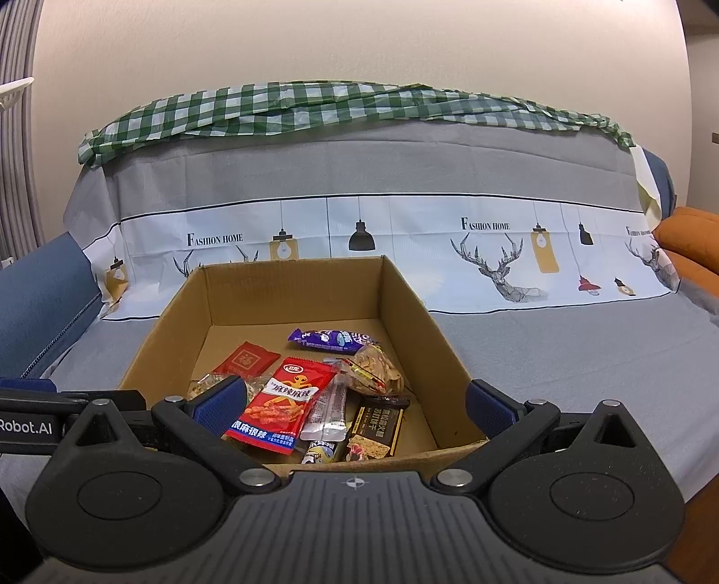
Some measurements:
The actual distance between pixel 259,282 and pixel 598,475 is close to 471 mm.
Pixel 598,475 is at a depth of 48 mm.
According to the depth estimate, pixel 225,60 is 679 mm from the camera.
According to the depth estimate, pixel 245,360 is 406 mm from the camera.
